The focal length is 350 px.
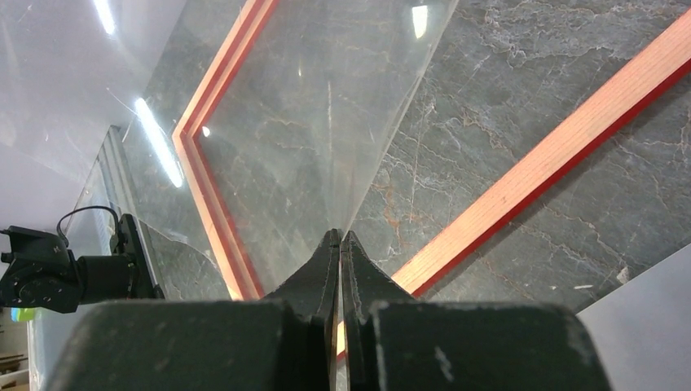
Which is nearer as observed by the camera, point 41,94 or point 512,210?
point 512,210

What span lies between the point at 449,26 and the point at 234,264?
0.27 meters

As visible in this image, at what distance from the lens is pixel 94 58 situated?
1.837 feet

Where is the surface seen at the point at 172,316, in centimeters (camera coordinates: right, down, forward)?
(-1.6, 1.1, 3.3)

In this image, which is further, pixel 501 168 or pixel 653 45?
pixel 501 168

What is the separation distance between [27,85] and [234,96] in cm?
40.2

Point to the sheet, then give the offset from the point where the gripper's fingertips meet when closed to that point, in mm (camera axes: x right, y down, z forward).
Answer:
[318,106], offset (-21, -97, 159)

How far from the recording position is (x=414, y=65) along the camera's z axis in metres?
0.25

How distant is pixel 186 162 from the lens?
1.339 ft

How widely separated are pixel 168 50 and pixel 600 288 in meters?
0.59

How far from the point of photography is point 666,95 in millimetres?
163

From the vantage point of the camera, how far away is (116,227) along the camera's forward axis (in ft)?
1.77

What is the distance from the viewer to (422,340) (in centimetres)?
3.2

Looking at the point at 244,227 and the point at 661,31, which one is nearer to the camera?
the point at 661,31

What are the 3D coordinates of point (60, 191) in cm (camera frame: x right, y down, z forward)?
(-55.9, -1.0, 68.8)

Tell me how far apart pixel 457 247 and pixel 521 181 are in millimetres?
48

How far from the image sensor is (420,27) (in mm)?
253

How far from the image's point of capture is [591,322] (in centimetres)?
16.5
